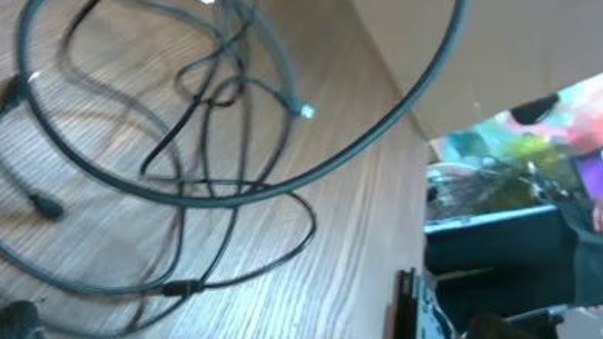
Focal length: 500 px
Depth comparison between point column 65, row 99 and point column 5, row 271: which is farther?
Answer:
point column 65, row 99
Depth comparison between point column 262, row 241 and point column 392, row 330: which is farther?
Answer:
point column 392, row 330
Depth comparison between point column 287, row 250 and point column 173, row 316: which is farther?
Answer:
point column 287, row 250
